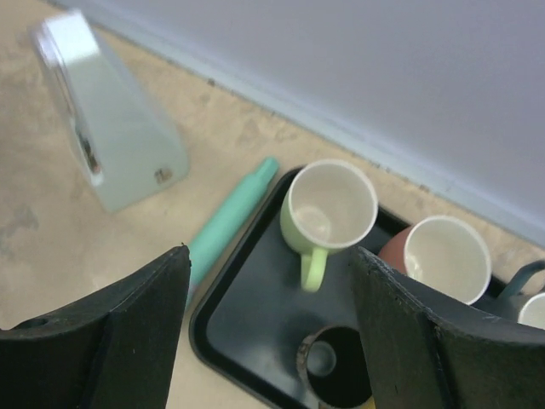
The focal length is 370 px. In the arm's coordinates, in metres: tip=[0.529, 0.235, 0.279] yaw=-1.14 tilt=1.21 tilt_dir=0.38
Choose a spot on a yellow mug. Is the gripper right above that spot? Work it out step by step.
Yellow mug: at (329, 215)
Going straight down, the gripper lands at: (237, 329)
Error right in the picture ≈ 0.097 m
Error up in the picture ≈ 0.122 m
Picture right, in the arm's axes = (cos(yaw), sin(yaw)) = (cos(-1.14), sin(-1.14)) = (0.418, -0.909)
Picture up, in the arm's axes = (-sin(yaw), cos(yaw)) = (0.909, 0.418)
Move = error right × picture right + error up × picture up = 0.097 × (0.418, -0.909) + 0.122 × (0.909, 0.418) = (0.151, -0.037) m
New position = tip + move = (0.529, 0.235) + (0.151, -0.037) = (0.680, 0.198) m
Distance to move = √(0.151² + (-0.037)²) = 0.155 m
Lined up (within 0.02 m)? 0.155 ≥ 0.02, so no
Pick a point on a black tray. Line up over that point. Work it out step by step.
Black tray: at (255, 315)
Going straight down, the gripper lands at: (237, 329)
Error right in the picture ≈ 0.020 m
Error up in the picture ≈ 0.014 m
Picture right, in the arm's axes = (cos(yaw), sin(yaw)) = (cos(-1.14), sin(-1.14)) = (0.418, -0.909)
Picture up, in the arm's axes = (-sin(yaw), cos(yaw)) = (0.909, 0.418)
Move = error right × picture right + error up × picture up = 0.020 × (0.418, -0.909) + 0.014 × (0.909, 0.418) = (0.021, -0.012) m
New position = tip + move = (0.529, 0.235) + (0.021, -0.012) = (0.550, 0.223) m
Distance to move = √(0.021² + (-0.012)²) = 0.024 m
Lined up before moving (within 0.02 m)? 0.024 ≥ 0.02, so no
